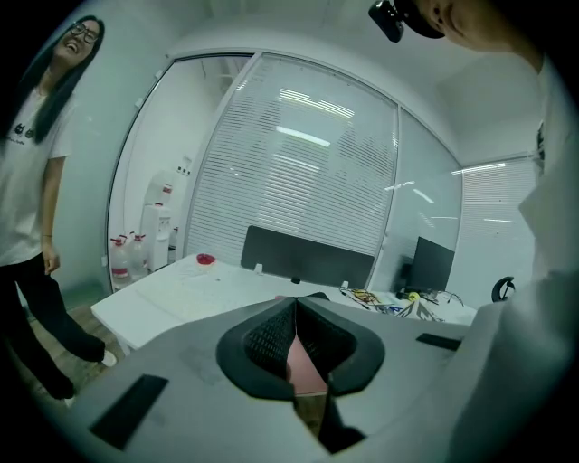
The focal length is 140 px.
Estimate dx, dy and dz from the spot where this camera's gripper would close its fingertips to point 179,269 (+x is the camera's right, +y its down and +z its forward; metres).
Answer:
(-0.484, 0.111, 0.364)

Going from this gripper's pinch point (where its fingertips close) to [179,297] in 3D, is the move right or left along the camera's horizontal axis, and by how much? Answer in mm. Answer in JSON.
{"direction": "left", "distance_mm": 351}

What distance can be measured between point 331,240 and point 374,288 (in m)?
0.50

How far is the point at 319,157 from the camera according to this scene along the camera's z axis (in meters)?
0.73

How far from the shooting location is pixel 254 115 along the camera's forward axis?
0.66m

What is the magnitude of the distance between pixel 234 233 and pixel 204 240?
0.591ft

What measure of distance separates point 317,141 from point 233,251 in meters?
0.80

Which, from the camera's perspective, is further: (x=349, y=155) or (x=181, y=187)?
(x=181, y=187)

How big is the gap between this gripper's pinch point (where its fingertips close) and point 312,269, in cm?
66.1

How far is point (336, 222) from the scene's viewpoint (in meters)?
0.77

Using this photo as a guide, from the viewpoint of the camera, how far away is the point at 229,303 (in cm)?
40.2

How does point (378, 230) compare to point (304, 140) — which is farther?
point (378, 230)

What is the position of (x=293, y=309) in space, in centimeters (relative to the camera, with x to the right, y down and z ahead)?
(0.2, 6.1, 9.8)

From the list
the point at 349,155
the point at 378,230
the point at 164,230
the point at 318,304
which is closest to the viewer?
the point at 318,304

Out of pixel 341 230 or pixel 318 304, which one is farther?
pixel 341 230

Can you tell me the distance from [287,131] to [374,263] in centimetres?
100.3

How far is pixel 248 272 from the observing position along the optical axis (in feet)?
2.24

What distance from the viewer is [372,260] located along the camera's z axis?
2.579ft

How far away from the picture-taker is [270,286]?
2.008ft

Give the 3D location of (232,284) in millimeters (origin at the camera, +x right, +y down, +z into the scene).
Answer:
(-251, 224, 528)

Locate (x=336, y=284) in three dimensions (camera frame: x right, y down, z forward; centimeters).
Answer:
(27.4, 32.1, 77.2)

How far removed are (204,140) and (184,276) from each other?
0.71m

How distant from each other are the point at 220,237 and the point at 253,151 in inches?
20.05

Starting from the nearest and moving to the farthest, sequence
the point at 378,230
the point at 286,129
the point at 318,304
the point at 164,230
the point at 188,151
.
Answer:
1. the point at 318,304
2. the point at 286,129
3. the point at 378,230
4. the point at 164,230
5. the point at 188,151

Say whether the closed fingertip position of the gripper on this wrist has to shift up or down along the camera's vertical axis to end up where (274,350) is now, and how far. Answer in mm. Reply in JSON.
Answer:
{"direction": "down", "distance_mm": 26}

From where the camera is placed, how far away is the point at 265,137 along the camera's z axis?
679 mm

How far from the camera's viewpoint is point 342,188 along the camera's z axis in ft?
2.50
